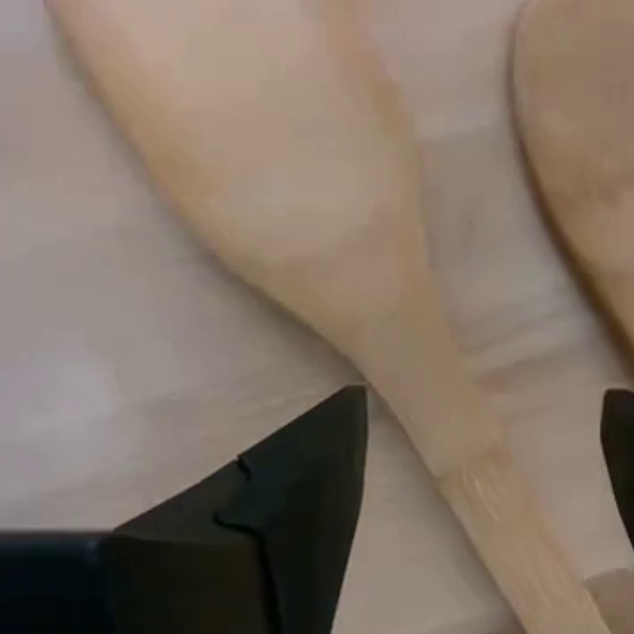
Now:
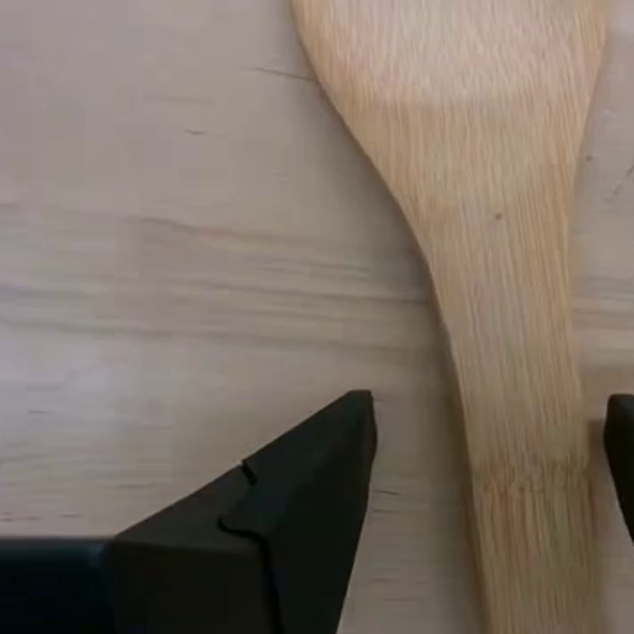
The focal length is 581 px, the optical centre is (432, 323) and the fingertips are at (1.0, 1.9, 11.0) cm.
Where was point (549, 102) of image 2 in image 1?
[394, 220]
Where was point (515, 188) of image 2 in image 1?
[394, 289]
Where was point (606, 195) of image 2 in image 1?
[456, 266]
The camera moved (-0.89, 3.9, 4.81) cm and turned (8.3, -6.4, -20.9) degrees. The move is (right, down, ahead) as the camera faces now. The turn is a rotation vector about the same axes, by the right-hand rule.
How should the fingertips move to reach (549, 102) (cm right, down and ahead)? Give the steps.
In image 1: (394, 220)
Lens distortion: small
Without the rotation = (394, 220) rotated by (-8.3, 6.4, 20.9) degrees = (481, 308)
Parallax in y = 308 - 102 = 206 px
Pixels from centre = 308 - 323 = -15 px
Depth = (focal length * move down - pixels from centre * move ahead) / parallax = (581 * 3.9 - (-15) * 4.81) / 206 = (2265.9 - (-72.15)) / 206 = 2338.05 / 206 = 11.3 cm
Right of the camera = (x - centre x) * depth / focal length = (549 - 432) * 11.3 / 581 = 2.3 cm
Down from the camera = (y - centre y) * depth / focal length = (102 - 323) * 11.3 / 581 = -4.3 cm
Offset = (right, down, depth) - fingertips = (2.3, -4.3, 11.3) - (1.0, 1.9, 11.0) = (1.3, -6.2, 0.3) cm
Is that point where the fingertips would close? no
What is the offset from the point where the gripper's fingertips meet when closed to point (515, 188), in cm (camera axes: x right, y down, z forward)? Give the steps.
In image 1: (394, 289)
Lens distortion: small
Without the rotation = (394, 289) rotated by (-8.3, 6.4, 20.9) degrees = (457, 372)
Parallax in y = 372 - 188 = 184 px
Pixels from centre = 372 - 323 = 49 px
Depth = (focal length * move down - pixels from centre * move ahead) / parallax = (581 * 3.9 - 49 * 4.81) / 184 = (2265.9 - 235.69) / 184 = 2030.21 / 184 = 11.0 cm
Right of the camera = (x - centre x) * depth / focal length = (515 - 432) * 11.0 / 581 = 1.6 cm
Down from the camera = (y - centre y) * depth / focal length = (188 - 323) * 11.0 / 581 = -2.6 cm
Offset = (right, down, depth) - fingertips = (1.6, -2.6, 11.0) - (1.0, 1.9, 11.0) = (0.6, -4.5, 0.0) cm
Is that point where the fingertips would close? no
